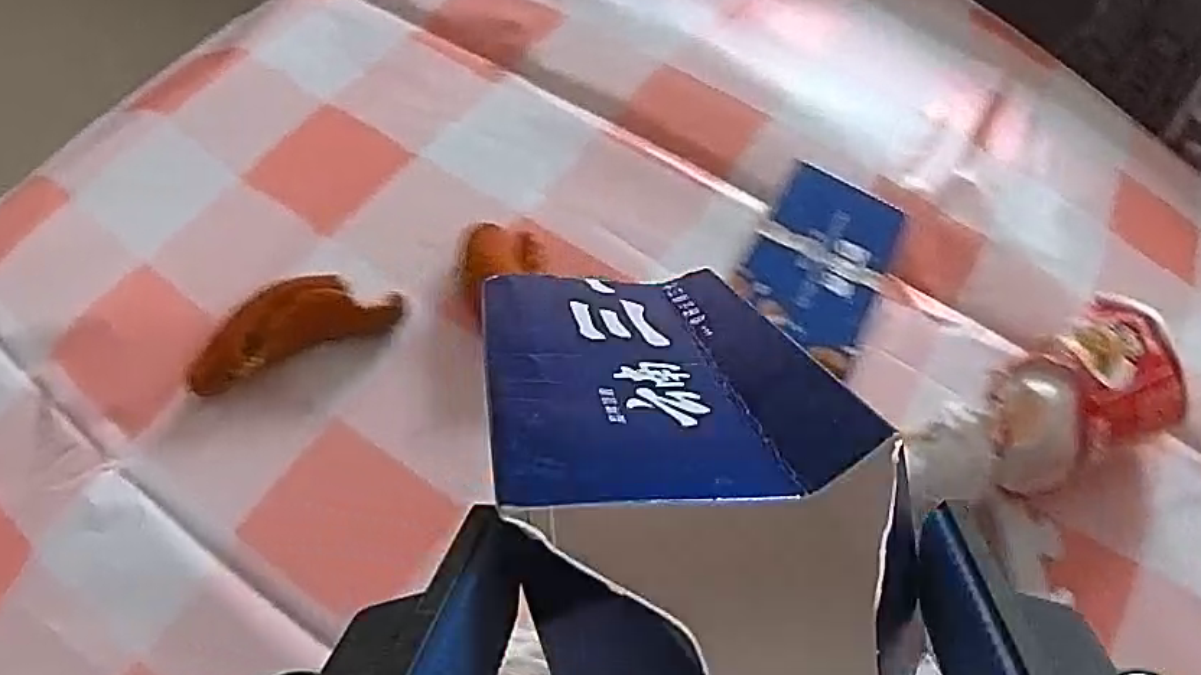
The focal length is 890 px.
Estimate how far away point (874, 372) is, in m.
0.354
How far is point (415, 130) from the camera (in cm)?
37.8
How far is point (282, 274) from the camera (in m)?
0.323
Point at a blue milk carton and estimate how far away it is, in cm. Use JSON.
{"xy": [718, 586], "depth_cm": 10.3}
